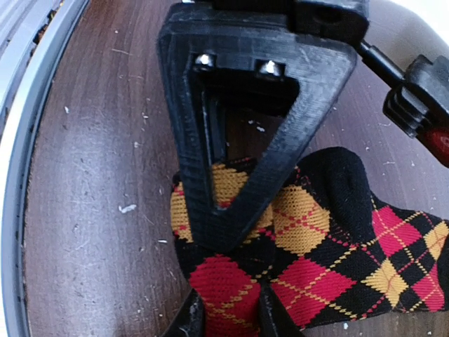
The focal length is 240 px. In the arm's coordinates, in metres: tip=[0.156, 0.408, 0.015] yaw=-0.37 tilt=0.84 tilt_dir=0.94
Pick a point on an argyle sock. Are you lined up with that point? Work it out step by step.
Argyle sock: at (356, 256)
Where the gripper would land if it went straight down: (231, 295)
Error right in the image: about 0.065 m
Error up in the image: about 0.011 m
Image right, in the arm's axes = (cos(yaw), sin(yaw)) = (cos(-0.37), sin(-0.37)) = (0.932, -0.362)
Image up, in the arm's axes = (-sin(yaw), cos(yaw)) = (0.362, 0.932)
Move = error right * image right + error up * image up = 0.065 * (0.932, -0.362) + 0.011 * (0.362, 0.932) = (0.065, -0.013) m
Goal = tip + move = (0.156, 0.408) + (0.065, -0.013) = (0.221, 0.395) m
Length of the move = sqrt(0.065^2 + (-0.013)^2) = 0.066 m
Lined up (within 0.02 m)? 0.066 >= 0.02, so no
